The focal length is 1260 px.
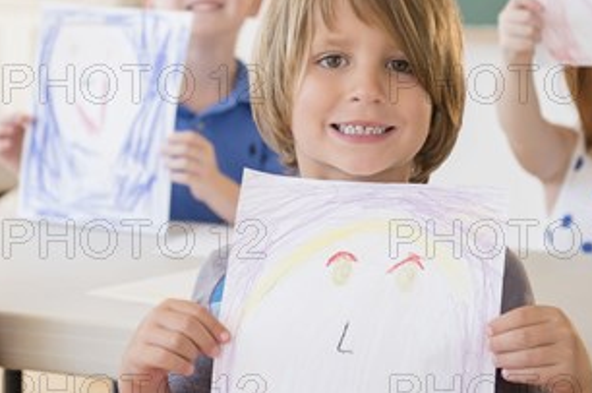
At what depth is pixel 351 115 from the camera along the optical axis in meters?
1.03

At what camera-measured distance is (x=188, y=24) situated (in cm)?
168

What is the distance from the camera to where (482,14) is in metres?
3.91

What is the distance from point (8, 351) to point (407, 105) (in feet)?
1.55

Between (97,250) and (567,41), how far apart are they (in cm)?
66

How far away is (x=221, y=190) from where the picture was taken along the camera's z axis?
1.66 metres

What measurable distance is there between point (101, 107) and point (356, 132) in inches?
28.8

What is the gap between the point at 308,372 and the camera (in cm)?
98

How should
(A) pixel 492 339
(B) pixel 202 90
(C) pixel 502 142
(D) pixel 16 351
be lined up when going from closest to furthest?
(A) pixel 492 339, (D) pixel 16 351, (B) pixel 202 90, (C) pixel 502 142

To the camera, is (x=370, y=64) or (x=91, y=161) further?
(x=91, y=161)

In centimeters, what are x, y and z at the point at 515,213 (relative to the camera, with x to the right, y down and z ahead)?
(63, 5, 368)

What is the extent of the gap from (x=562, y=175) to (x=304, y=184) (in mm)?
1040

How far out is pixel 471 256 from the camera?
3.21ft

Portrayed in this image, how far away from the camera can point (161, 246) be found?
158 centimetres

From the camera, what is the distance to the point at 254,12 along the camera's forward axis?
6.59 ft

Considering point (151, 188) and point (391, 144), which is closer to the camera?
point (391, 144)

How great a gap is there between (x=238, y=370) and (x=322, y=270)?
10cm

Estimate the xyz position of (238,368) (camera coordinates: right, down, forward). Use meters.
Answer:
(-0.04, 0.13, 0.98)

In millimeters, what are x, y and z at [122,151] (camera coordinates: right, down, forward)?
(-234, -60, 1685)

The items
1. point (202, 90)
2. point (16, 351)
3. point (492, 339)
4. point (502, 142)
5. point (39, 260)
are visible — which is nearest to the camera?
point (492, 339)

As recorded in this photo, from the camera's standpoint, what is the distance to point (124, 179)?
1.68m

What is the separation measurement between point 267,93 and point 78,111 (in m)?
0.65

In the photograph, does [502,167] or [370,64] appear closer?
[370,64]
